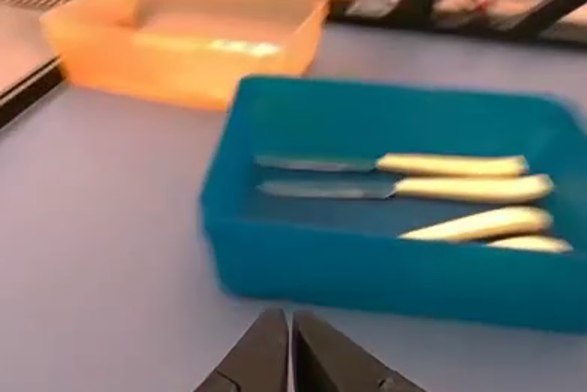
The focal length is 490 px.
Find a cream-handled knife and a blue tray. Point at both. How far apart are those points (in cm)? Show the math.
Cream-handled knife: at (470, 189), depth: about 36.6 cm
Blue tray: at (306, 249), depth: about 26.6 cm
Gap across the image: about 14.3 cm
Depth gap = 36.6 - 26.6 = 10.0 cm
Distance = sqrt(gap across the image^2 + depth gap^2) = sqrt(14.3^2 + 10.0^2) = 17.4 cm
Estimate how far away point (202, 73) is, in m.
0.464
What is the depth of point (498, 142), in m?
0.381
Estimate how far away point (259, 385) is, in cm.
6.9
